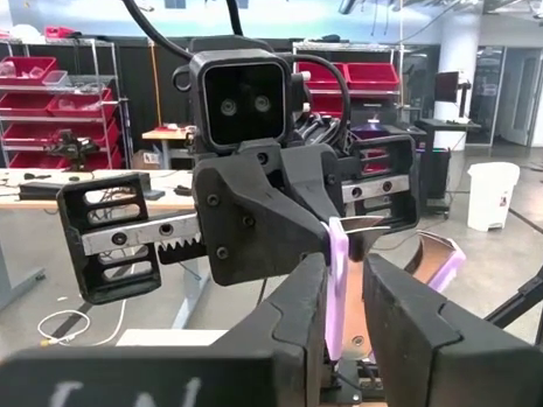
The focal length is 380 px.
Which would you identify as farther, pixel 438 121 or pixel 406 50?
pixel 406 50

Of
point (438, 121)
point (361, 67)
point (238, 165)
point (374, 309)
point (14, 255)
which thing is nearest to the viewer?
point (374, 309)

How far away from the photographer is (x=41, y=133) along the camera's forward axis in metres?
4.543

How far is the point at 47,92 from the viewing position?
4446 millimetres

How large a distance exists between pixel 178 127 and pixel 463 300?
350.1 centimetres

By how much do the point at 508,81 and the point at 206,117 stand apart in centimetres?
600.6

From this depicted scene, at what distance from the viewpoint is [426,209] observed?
3.672 metres

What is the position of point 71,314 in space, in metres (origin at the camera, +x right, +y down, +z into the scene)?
(-1.172, 0.657, 2.347)

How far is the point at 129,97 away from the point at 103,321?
10.112 ft

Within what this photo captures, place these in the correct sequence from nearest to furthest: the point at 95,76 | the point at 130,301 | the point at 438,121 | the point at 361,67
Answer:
1. the point at 130,301
2. the point at 438,121
3. the point at 361,67
4. the point at 95,76

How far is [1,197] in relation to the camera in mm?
1969

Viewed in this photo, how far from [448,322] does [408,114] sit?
167.96 inches

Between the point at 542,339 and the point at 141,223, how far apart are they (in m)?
0.626

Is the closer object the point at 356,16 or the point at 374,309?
the point at 374,309

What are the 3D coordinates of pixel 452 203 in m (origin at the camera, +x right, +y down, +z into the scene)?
(1.999, -0.001, 3.988)

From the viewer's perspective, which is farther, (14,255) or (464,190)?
(464,190)

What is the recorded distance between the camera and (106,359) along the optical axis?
3.7 centimetres

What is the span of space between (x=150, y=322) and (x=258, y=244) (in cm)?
227.3

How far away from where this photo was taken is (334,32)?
15.348ft

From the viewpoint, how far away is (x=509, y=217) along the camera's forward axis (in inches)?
140.51

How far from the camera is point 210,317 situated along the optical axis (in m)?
2.230

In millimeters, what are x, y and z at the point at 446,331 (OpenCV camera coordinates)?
(29, 21, 59)

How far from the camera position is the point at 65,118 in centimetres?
442.3
